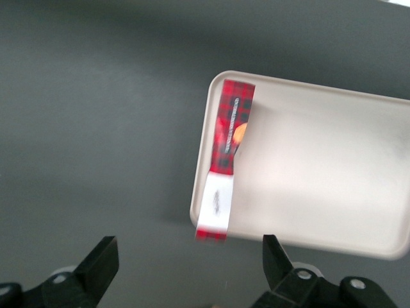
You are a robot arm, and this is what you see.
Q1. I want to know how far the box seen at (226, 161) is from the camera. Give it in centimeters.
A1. 31.4 cm

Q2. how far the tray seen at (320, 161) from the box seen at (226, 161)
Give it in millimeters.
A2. 191 mm

